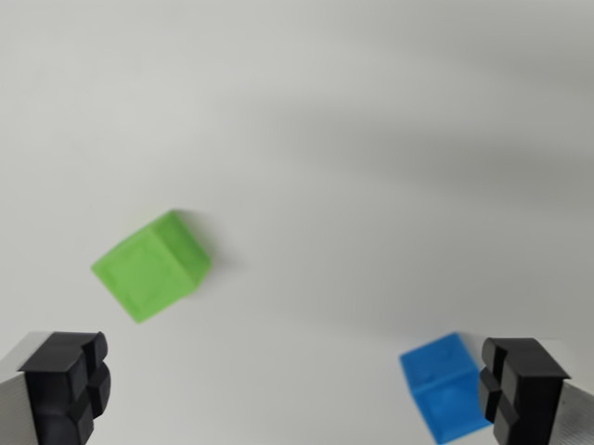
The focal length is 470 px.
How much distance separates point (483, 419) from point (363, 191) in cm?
20.0

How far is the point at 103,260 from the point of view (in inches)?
13.20

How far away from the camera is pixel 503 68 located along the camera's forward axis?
34.7 centimetres

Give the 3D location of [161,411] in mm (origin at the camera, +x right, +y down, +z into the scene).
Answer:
(-128, 168, 425)

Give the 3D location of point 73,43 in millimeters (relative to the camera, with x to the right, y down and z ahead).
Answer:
(-168, -132, 346)

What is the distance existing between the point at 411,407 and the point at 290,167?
0.239 m

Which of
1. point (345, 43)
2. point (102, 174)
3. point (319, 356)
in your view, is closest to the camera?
point (345, 43)

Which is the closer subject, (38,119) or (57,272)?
(38,119)

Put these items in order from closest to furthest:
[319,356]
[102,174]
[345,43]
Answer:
1. [345,43]
2. [102,174]
3. [319,356]

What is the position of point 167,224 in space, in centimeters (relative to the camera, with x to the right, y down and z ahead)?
(-10.4, 0.1, 35.7)

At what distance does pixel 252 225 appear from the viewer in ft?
1.245

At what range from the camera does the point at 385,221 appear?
0.377m

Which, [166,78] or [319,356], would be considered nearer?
[166,78]

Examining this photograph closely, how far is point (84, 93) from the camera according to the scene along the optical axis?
1.164ft

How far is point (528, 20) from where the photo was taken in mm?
338

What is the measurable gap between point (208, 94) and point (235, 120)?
0.028 m

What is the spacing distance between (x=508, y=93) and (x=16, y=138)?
14.74 inches

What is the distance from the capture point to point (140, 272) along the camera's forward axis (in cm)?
33.8

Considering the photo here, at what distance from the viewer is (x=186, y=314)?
0.400 meters

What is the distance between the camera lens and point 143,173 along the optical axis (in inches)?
14.58

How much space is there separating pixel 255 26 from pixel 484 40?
16.6cm

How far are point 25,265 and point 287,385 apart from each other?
24.2 centimetres
